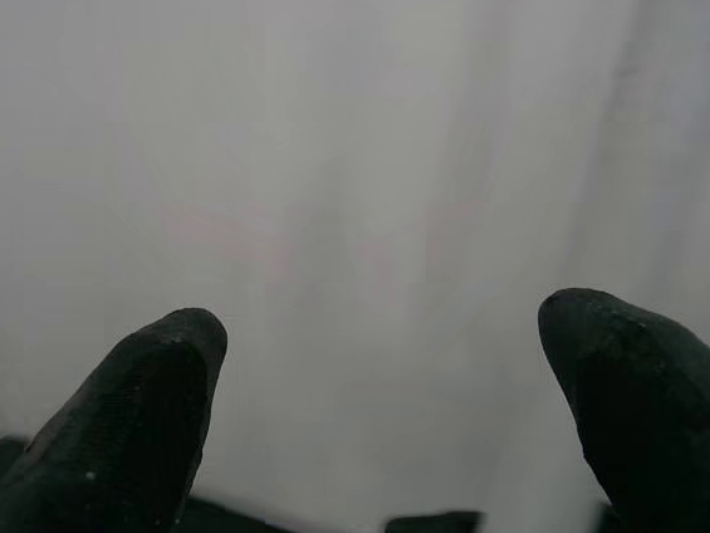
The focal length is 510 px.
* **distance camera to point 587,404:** 8.3 cm
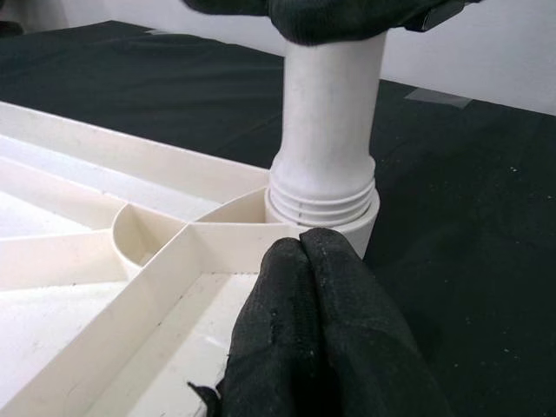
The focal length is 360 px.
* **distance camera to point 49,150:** 32.2 cm
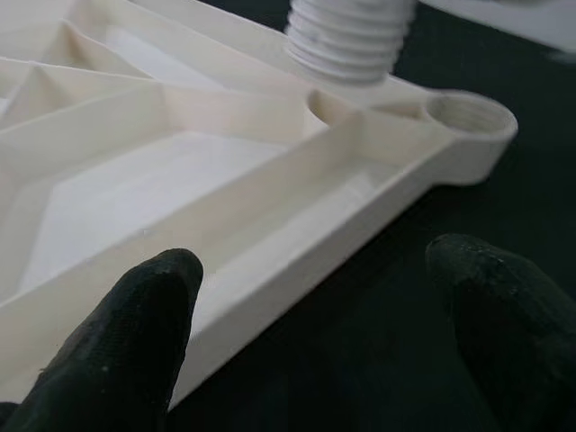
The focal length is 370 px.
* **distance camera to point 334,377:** 15.6 cm
